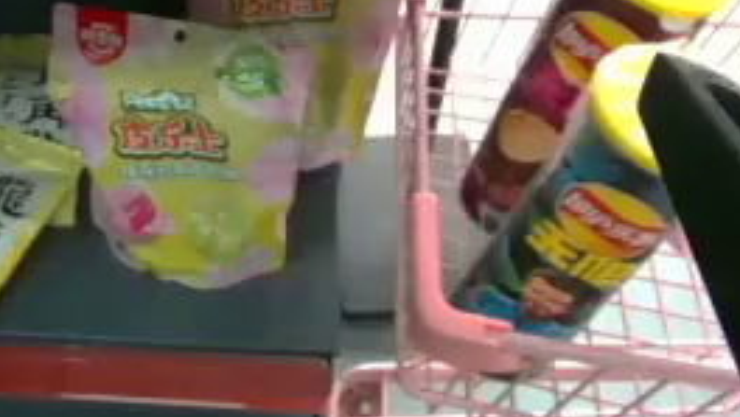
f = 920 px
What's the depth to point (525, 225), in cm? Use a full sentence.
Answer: Measured from the camera, point (525, 225) is 46.3 centimeters away.
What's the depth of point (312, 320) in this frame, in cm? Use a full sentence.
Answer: Point (312, 320) lies at roughly 66.6 centimeters from the camera.
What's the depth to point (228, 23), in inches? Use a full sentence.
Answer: In camera coordinates, point (228, 23) has a depth of 26.7 inches.
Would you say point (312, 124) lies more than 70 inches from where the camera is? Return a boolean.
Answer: False
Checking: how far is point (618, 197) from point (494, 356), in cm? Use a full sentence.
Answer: A string stretched from point (618, 197) to point (494, 356) would measure 9.1 centimeters.
